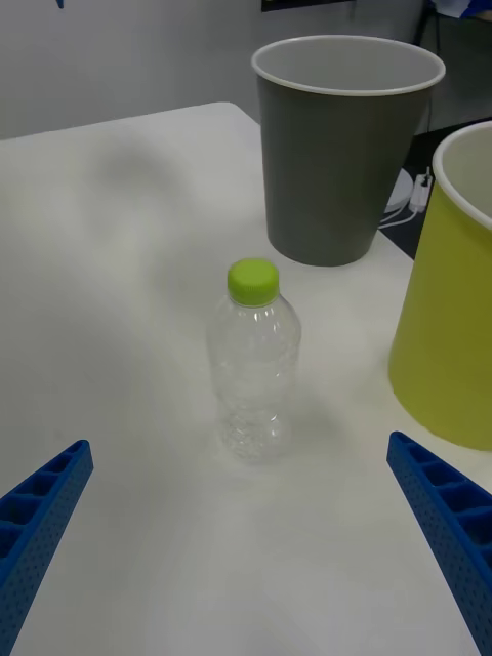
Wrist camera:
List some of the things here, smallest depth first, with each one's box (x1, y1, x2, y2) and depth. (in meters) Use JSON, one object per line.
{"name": "clear plastic bottle", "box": [207, 259, 301, 460], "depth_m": 0.251}
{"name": "yellow-green bucket", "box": [389, 122, 492, 450], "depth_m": 0.322}
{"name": "dark gray bucket", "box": [252, 36, 445, 265], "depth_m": 0.388}

